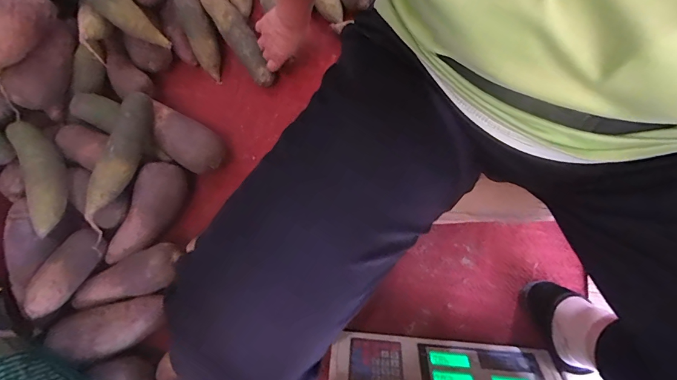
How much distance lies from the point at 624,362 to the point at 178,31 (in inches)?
32.84

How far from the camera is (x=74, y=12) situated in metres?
0.669

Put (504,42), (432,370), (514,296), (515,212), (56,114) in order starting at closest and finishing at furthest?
(504,42) → (515,212) → (432,370) → (514,296) → (56,114)

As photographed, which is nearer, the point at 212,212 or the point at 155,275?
the point at 155,275

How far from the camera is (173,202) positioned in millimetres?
609

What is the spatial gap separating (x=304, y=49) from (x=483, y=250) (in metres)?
0.508

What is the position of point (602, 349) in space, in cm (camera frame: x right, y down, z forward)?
(30.3, 18.3, 41.7)

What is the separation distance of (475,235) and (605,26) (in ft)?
1.651

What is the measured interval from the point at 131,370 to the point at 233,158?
14.42 inches

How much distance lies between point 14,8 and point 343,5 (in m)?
0.546

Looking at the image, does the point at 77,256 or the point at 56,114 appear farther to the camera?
the point at 56,114

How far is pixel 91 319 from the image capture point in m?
0.544

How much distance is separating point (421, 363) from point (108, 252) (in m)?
0.529

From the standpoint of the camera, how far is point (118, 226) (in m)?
0.625

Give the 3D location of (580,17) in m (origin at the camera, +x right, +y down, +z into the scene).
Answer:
(0.125, -0.089, 0.188)

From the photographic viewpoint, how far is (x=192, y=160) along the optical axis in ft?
2.034

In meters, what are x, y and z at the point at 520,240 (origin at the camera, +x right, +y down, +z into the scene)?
(0.317, 0.088, 0.634)

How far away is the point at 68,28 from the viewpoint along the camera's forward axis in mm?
650

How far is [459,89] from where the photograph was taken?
11.77 inches

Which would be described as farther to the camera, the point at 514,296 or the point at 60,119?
the point at 60,119

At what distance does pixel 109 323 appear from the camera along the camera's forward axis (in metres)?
0.544

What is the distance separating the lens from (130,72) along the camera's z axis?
0.672m

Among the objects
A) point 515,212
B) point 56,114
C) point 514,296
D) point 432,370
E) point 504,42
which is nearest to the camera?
point 504,42
